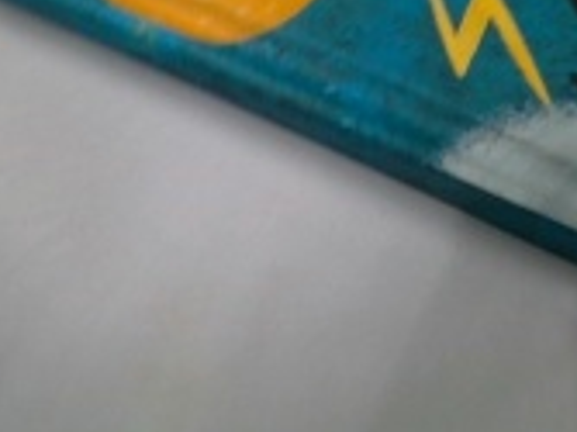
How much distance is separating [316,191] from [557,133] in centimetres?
3.1

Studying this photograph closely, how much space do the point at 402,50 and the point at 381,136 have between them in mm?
14

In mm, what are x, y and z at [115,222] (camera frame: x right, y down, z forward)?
(-23, 1, 100)

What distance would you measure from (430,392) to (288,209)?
0.030 m

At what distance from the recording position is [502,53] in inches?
4.19

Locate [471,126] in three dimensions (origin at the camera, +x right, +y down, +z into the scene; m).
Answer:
(0.024, -0.012, 0.106)

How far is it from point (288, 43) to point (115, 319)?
0.152 ft

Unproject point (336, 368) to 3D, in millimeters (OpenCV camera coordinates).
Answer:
(6, 19, 98)

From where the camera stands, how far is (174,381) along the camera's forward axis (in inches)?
3.69

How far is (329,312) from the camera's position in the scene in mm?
100

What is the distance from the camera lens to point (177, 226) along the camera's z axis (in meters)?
0.101

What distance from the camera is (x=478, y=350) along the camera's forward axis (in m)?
0.102

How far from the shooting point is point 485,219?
10.6 centimetres

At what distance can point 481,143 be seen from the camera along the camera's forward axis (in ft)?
0.345

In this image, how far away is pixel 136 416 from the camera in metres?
0.091

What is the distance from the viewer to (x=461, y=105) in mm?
107

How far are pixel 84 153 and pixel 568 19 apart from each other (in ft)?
0.220

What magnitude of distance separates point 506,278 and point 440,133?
0.021 metres
